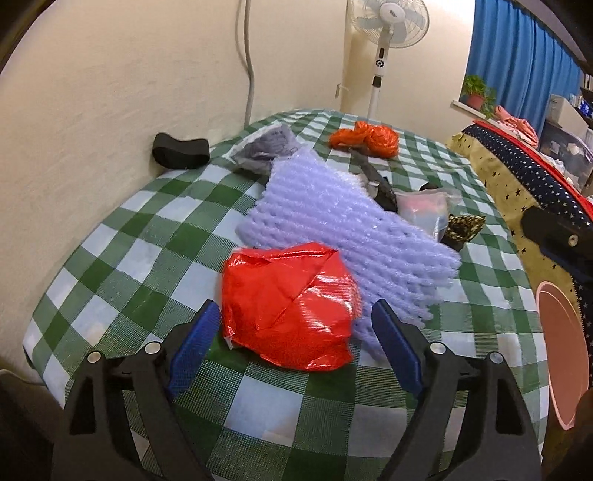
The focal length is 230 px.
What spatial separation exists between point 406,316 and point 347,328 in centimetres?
4.5

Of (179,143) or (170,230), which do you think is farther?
(179,143)

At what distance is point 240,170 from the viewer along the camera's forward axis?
0.743ft

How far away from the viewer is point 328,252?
130 mm

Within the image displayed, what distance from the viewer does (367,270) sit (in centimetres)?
13.3

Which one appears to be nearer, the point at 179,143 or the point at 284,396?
the point at 284,396

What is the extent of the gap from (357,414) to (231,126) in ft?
1.282

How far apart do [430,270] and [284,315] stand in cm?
9.1

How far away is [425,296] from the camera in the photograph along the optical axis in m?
0.122

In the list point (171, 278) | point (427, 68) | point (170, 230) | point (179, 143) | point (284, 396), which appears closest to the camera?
point (284, 396)

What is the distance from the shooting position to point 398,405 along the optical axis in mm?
92

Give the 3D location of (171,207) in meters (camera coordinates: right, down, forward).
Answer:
(-0.107, -0.029, 0.172)

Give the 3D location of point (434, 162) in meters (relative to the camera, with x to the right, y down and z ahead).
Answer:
(0.276, -0.160, 0.377)

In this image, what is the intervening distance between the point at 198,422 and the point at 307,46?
29.71 inches

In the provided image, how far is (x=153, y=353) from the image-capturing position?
63mm

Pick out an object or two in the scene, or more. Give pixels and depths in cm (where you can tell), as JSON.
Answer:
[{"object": "grey bag", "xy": [267, 147], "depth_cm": 19.8}, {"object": "lavender foam net", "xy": [344, 221]}, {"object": "green checked table", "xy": [129, 236], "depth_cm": 14.8}, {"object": "crumpled red plastic bag", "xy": [289, 307], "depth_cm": 10.4}, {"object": "black block", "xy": [179, 149], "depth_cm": 20.2}]

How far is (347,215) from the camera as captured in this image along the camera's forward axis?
0.141 metres

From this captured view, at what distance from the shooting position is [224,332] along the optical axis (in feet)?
0.353
